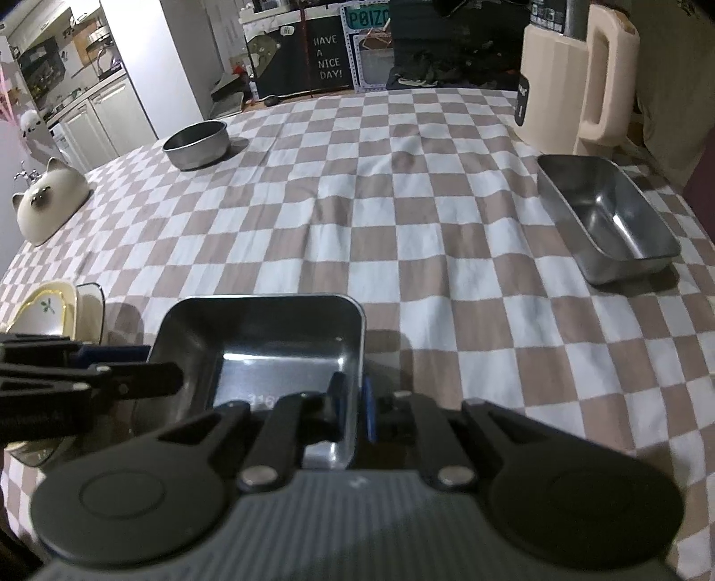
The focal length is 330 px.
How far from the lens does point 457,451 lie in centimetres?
6.2

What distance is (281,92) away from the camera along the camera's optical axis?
1785 millimetres

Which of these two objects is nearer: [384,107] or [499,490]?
[499,490]

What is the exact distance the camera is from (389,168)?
1.089ft

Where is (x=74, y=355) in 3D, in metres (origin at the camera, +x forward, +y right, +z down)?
(0.132, -0.156, 0.029)

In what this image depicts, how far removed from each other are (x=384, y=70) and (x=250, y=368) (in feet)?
6.455

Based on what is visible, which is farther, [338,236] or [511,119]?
[511,119]

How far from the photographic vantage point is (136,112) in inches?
66.93

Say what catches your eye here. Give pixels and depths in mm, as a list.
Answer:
- loaf pan (608, 219): 252 mm
- steel tray (268, 353): 211 mm
- steel bowl (197, 145): 374 mm

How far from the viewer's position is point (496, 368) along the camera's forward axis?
0.195 metres

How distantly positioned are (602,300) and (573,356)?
62mm

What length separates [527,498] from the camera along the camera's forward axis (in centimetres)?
4.6

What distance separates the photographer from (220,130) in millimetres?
376

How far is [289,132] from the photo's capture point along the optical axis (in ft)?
1.382

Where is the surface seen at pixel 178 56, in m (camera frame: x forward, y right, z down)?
(1.401, -1.110, -1.535)

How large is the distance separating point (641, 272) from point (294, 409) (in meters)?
0.267

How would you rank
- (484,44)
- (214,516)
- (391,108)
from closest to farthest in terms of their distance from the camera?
(214,516), (391,108), (484,44)
